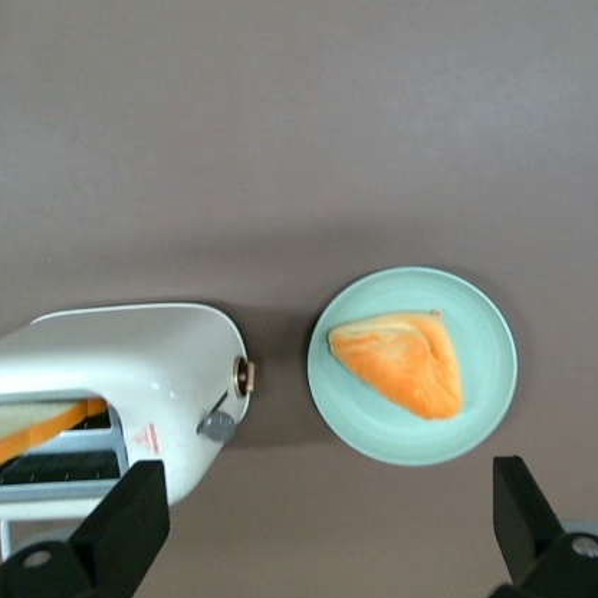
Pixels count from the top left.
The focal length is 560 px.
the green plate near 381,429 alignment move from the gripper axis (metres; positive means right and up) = 0.019, -0.164
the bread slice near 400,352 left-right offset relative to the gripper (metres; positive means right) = 0.035
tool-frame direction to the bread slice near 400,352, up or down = down
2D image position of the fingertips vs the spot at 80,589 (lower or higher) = higher
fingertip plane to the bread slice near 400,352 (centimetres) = 34.2
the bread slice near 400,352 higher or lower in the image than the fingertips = higher
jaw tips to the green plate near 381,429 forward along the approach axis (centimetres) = 38.6
